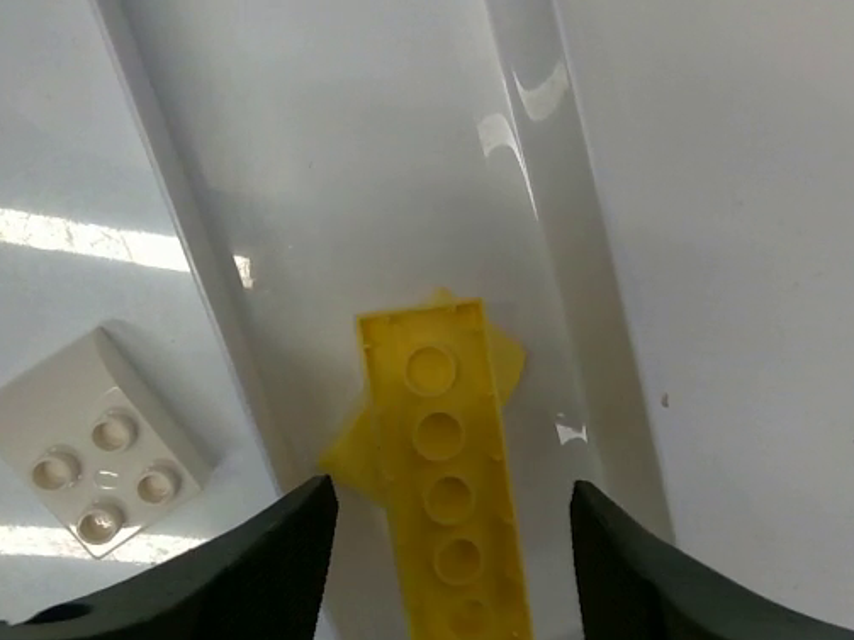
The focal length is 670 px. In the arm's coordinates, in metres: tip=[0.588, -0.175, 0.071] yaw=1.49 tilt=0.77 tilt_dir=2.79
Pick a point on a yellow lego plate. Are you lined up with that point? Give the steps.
Yellow lego plate: at (445, 491)
Going straight down, the gripper lands at: (440, 476)
Offset right in the image ≈ 0.001 m
Offset up in the image ≈ -0.004 m
Image right, in the arm's axes = (cos(yaw), sin(yaw)) = (cos(1.49), sin(1.49)) = (0.081, 0.997)
Image up, in the arm's axes = (-sin(yaw), cos(yaw)) = (-0.997, 0.081)
Move = offset right * image right + offset up * image up = 0.001 * (0.081, 0.997) + (-0.004) * (-0.997, 0.081) = (0.004, 0.001) m
Target = tip + move = (0.588, -0.175) + (0.004, 0.001) = (0.592, -0.174) m
Distance to move = sqrt(0.004^2 + 0.001^2) = 0.004 m
Lined up (within 0.02 m)? 0.004 < 0.02, so yes
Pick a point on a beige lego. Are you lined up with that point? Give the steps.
Beige lego: at (97, 457)
Going straight down, the gripper lands at: (440, 476)
Offset right in the image ≈ -0.081 m
Offset up in the image ≈ 0.005 m
Image right, in the arm's axes = (cos(yaw), sin(yaw)) = (cos(1.49), sin(1.49)) = (0.081, 0.997)
Image up, in the arm's axes = (-sin(yaw), cos(yaw)) = (-0.997, 0.081)
Move = offset right * image right + offset up * image up = -0.081 * (0.081, 0.997) + 0.005 * (-0.997, 0.081) = (-0.012, -0.080) m
Target = tip + move = (0.588, -0.175) + (-0.012, -0.080) = (0.576, -0.255) m
Distance to move = sqrt((-0.012)^2 + (-0.080)^2) = 0.081 m
Lined up (within 0.02 m)? 0.081 >= 0.02, so no
